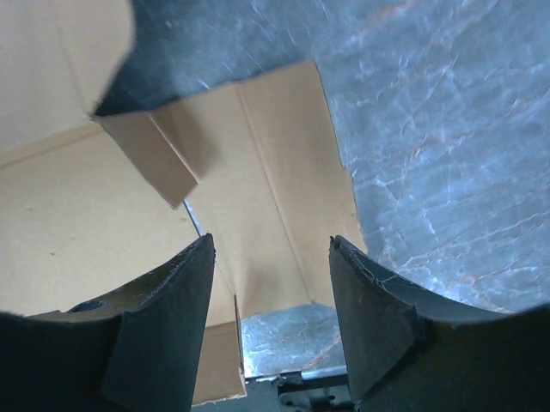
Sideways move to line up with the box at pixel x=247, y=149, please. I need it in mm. 17 left
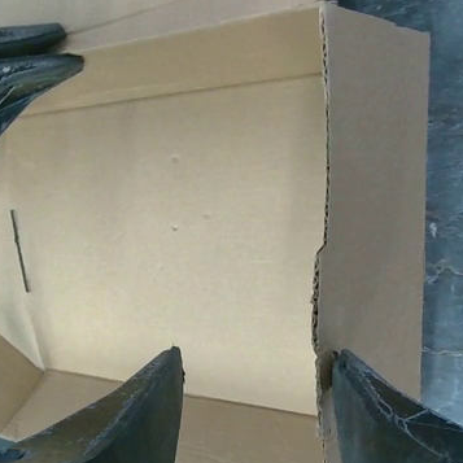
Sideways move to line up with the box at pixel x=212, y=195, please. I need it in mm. 25 left
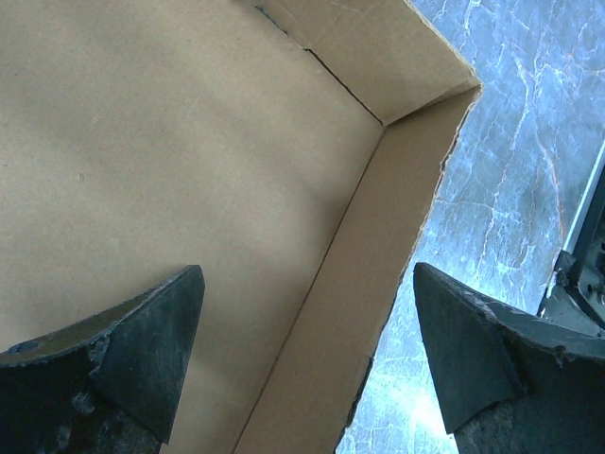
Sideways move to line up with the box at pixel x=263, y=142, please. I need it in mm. 18 left
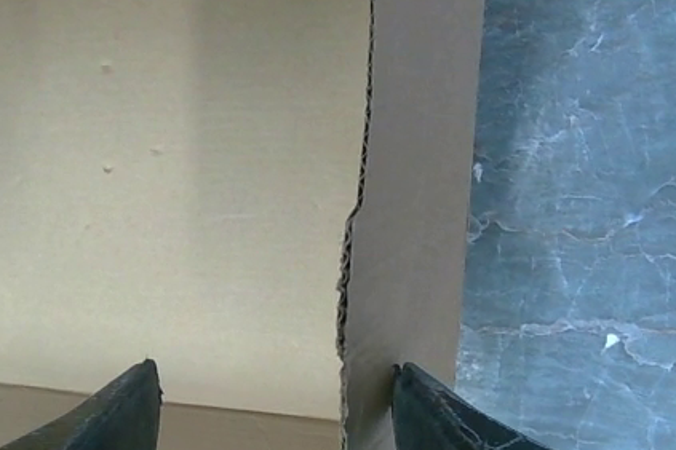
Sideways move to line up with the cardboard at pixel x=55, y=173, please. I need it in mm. 91 left
